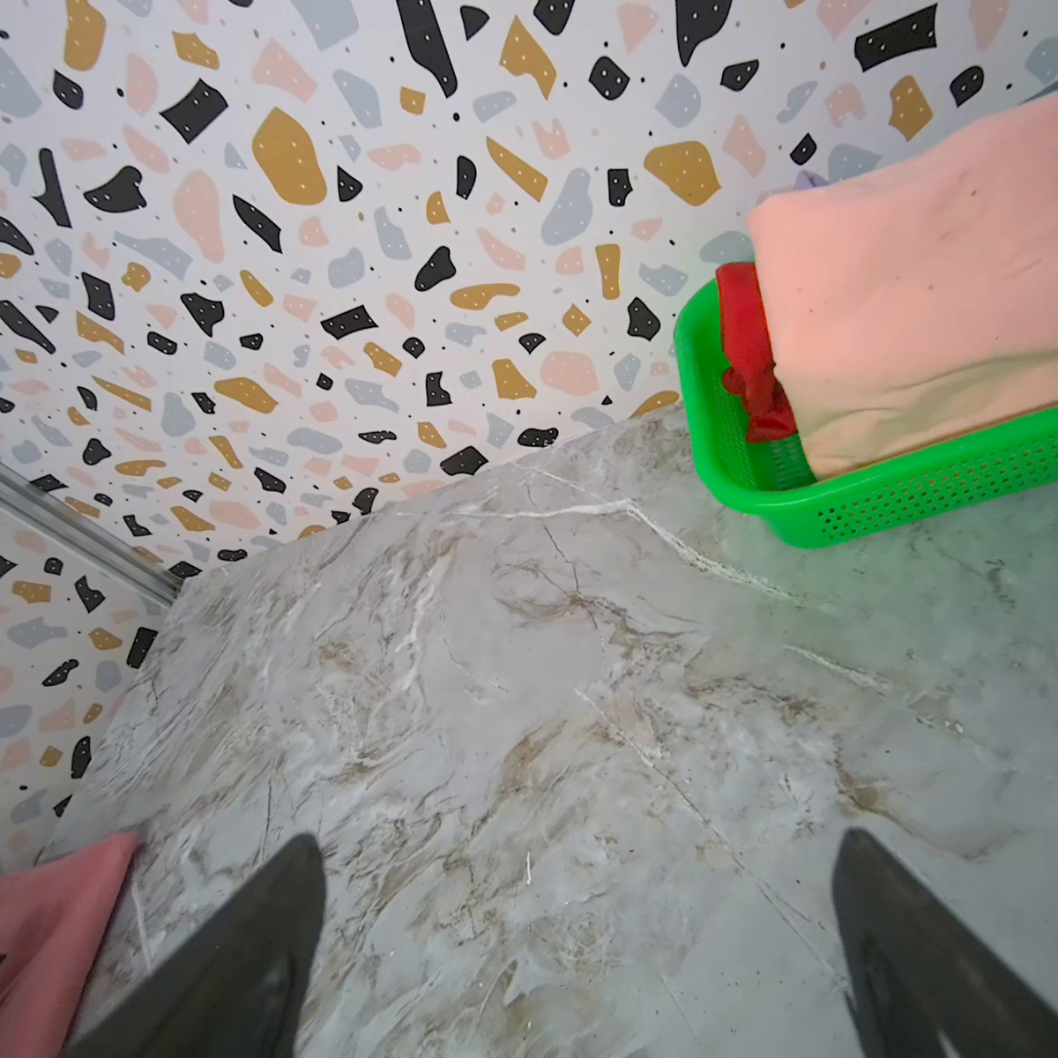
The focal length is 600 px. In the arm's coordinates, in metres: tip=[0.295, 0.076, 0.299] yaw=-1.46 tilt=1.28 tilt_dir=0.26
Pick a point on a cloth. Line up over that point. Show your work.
Cloth: at (965, 295)
Where the gripper would land: (841, 1044)
Offset right in the picture ≈ 0.179 m
Offset up in the picture ≈ 0.300 m
Picture right, in the arm's axes = (cos(yaw), sin(yaw)) = (cos(-1.46), sin(-1.46)) = (0.111, -0.994)
Picture up, in the arm's axes = (-sin(yaw), cos(yaw)) = (0.994, 0.111)
Move = offset right × picture right + offset up × picture up = 0.179 × (0.111, -0.994) + 0.300 × (0.994, 0.111) = (0.318, -0.145) m
Goal = tip + move = (0.295, 0.076) + (0.318, -0.145) = (0.613, -0.069) m
Length of the move = √(0.318² + (-0.145)²) = 0.349 m
Already lined up (within 0.02 m)? 0.349 ≥ 0.02, so no
